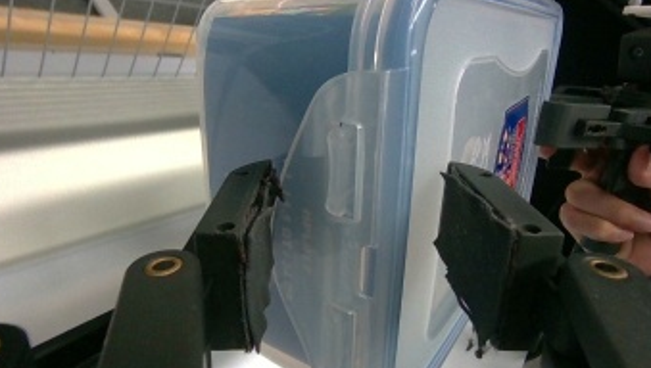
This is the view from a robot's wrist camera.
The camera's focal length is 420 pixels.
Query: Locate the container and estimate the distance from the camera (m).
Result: (450, 96), 0.12 meters
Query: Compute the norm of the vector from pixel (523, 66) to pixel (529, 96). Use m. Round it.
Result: 0.03 meters
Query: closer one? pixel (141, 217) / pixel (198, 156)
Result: Pixel (141, 217)
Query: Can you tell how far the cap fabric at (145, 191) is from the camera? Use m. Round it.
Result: Not in view
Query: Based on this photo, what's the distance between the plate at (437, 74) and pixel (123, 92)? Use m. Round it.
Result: No plate in this image
